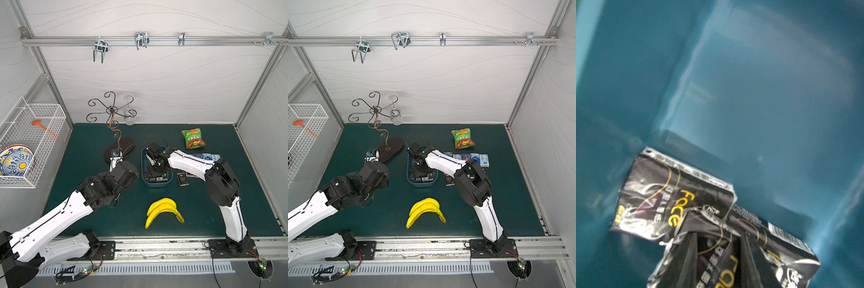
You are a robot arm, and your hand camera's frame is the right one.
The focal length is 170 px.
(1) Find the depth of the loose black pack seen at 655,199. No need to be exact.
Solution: About 10 centimetres.
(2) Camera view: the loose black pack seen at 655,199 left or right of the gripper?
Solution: Left.
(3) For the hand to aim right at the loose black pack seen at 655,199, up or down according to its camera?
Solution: Up.
